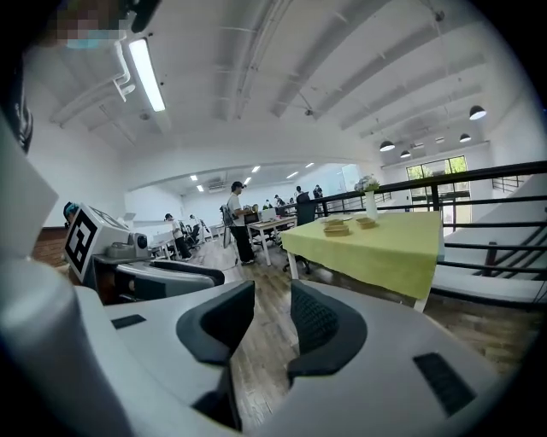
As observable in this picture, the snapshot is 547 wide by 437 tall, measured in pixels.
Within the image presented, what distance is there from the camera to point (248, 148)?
2.875 meters

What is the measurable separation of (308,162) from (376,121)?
3.038 metres

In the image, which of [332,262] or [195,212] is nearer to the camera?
[332,262]

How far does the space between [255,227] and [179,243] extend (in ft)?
9.787

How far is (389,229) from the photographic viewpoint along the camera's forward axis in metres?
0.611

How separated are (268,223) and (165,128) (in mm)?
3038

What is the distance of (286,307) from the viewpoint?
1136 mm

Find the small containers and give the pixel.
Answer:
[334,229]

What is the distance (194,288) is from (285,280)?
176.8 centimetres

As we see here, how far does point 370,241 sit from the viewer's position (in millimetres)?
547

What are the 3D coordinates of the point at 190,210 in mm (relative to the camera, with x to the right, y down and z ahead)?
(-3545, -291, 5022)

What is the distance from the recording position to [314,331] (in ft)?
0.222

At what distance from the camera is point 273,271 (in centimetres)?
196.4

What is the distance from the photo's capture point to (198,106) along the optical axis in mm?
1938

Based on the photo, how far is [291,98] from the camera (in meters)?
2.351

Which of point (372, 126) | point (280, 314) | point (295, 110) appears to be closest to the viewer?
point (280, 314)

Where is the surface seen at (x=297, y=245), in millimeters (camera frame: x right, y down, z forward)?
(210, 240, 1064)

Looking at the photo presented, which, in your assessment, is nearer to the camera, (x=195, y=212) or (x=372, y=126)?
(x=372, y=126)
